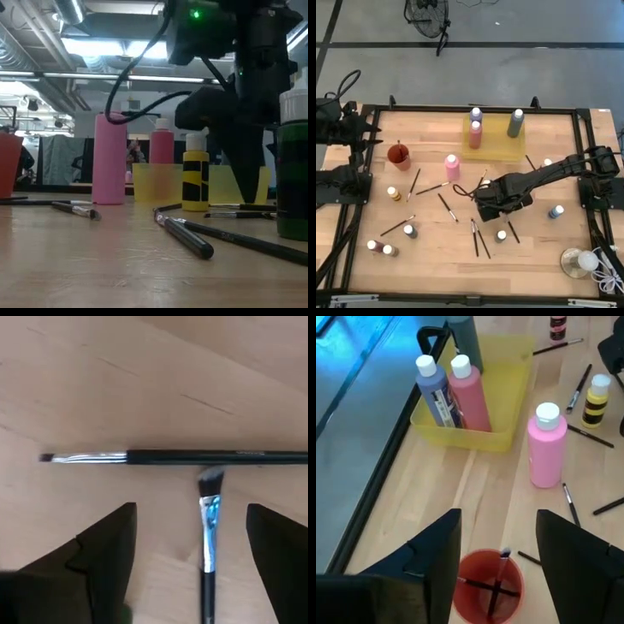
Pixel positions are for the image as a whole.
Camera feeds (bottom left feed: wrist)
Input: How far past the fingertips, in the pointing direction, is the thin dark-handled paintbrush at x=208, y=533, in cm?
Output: 1.6 centimetres
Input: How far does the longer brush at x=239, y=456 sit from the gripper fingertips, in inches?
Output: 1.2 inches
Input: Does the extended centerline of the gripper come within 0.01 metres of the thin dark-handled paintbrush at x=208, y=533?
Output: no
